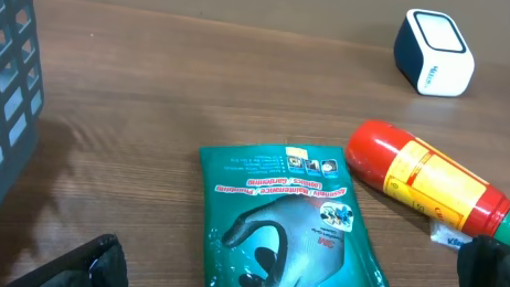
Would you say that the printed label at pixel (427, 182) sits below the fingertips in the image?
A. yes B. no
B.

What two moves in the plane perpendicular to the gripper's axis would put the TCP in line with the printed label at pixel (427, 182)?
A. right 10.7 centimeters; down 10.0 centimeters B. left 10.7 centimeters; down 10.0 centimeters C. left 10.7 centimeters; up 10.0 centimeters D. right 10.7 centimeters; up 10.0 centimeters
A.

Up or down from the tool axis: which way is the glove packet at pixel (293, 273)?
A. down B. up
A.

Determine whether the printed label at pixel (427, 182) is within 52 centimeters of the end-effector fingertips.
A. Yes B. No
A.

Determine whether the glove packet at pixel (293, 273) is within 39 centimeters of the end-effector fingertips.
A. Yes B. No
A.

